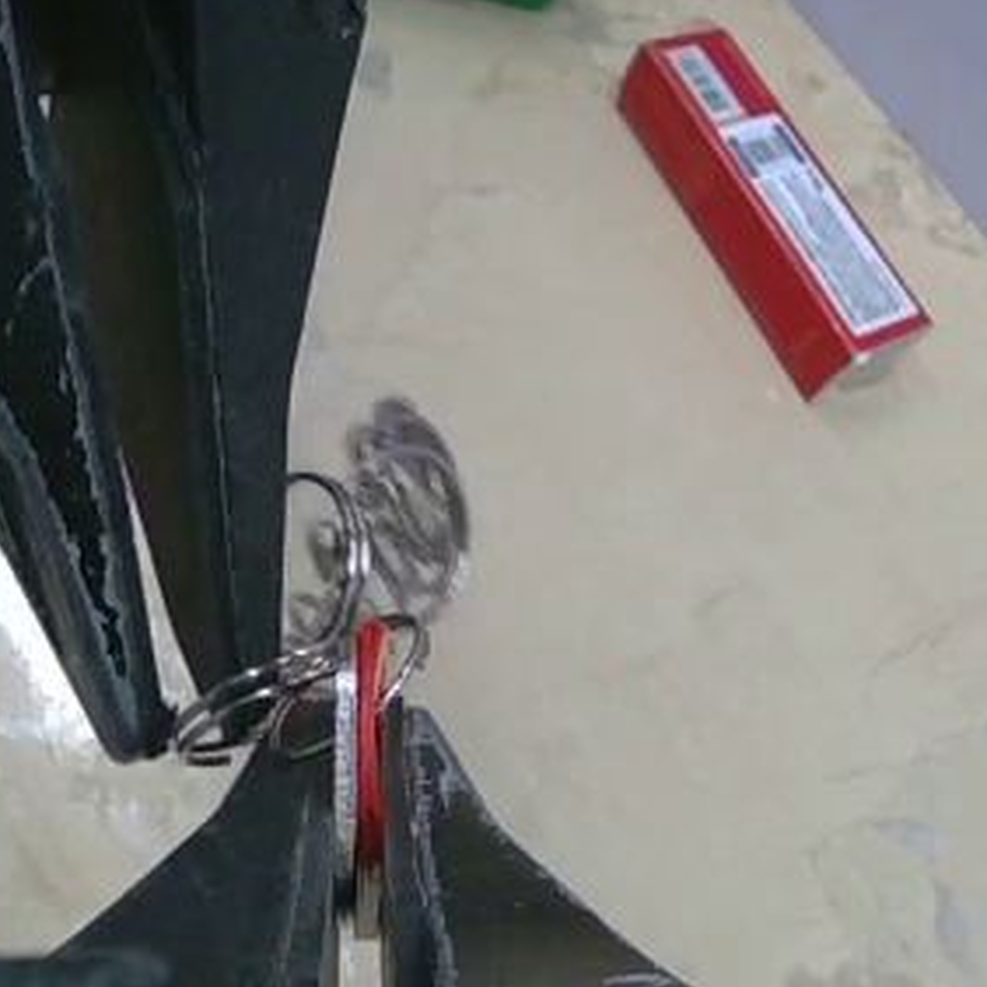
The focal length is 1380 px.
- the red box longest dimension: 19 cm
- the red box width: 6 cm
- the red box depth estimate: 61 cm
